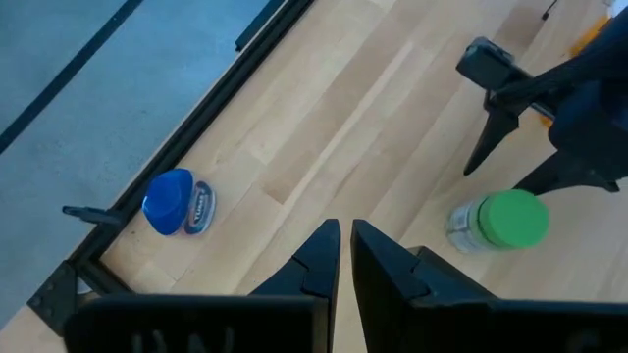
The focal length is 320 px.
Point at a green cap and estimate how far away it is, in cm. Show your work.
Location: (513, 217)
Opposite edges: (511, 190), (515, 247)
Size in pixels = sqrt((515 - 511)^2 + (247 - 190)^2) = 57 px
Real size: about 4.3 cm
Depth = focal length * real size / size in pixels = 320 * 4.3 / 57 = 24.1 cm
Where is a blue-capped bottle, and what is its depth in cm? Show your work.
Location: (180, 199)
Opposite edges: (179, 169), (179, 232)
Size in pixels = 232 - 169 = 63 px
Real size: about 6.6 cm
Depth = focal length * real size / size in pixels = 320 * 6.6 / 63 = 33.5 cm
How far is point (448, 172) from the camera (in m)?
0.349
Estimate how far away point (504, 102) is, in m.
0.241
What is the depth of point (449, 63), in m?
0.426
